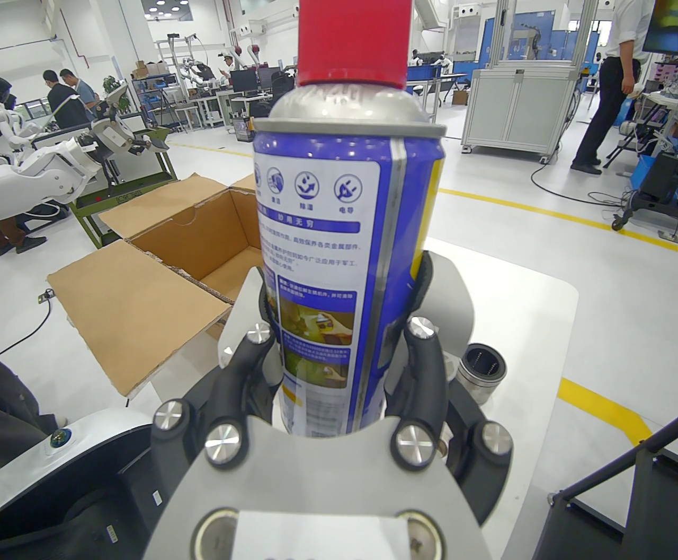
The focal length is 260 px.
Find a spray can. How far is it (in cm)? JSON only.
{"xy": [349, 156], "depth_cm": 6.4}
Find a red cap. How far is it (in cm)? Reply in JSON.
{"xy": [347, 40], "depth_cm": 6.6}
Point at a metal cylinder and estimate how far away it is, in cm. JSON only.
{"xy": [476, 372], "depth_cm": 27.8}
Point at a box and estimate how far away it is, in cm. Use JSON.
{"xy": [137, 298], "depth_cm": 29.2}
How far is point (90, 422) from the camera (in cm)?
58.2
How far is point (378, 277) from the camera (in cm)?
8.2
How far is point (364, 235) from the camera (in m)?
0.07
